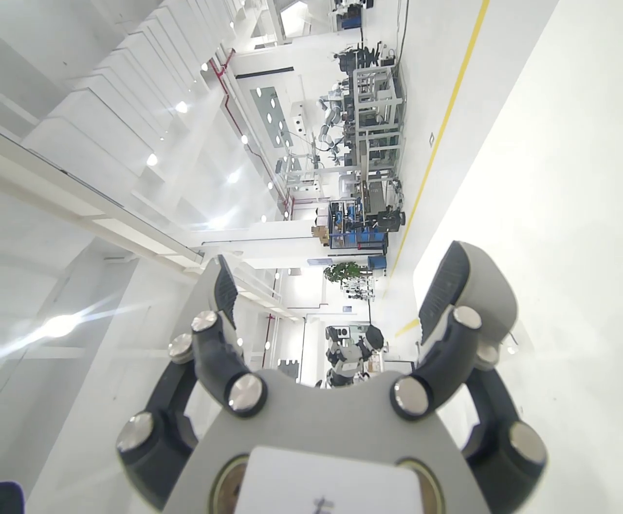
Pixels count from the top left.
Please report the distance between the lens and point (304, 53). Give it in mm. 5541
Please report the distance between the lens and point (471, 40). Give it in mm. 1617
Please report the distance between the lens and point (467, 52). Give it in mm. 1685
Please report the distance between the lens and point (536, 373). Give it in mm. 273
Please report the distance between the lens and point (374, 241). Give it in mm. 5454
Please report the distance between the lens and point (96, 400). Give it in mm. 3505
